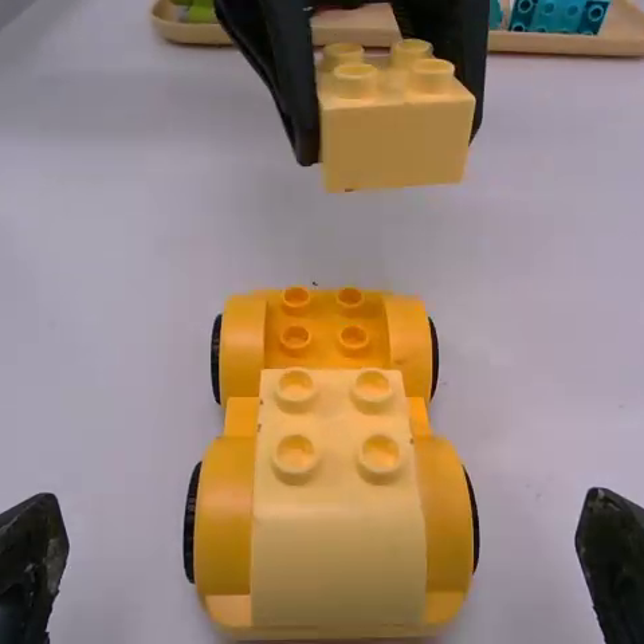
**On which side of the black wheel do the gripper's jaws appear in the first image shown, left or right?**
Right

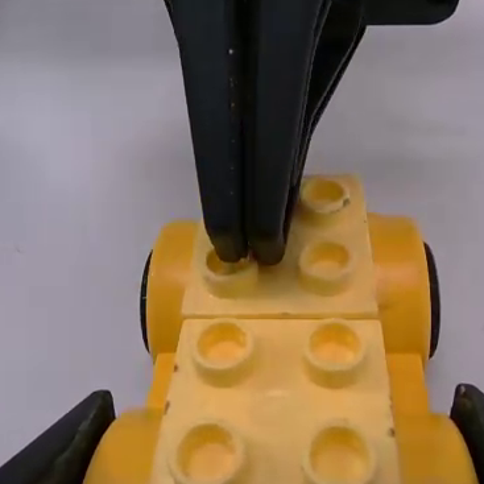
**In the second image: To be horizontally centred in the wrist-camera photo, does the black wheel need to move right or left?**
Left

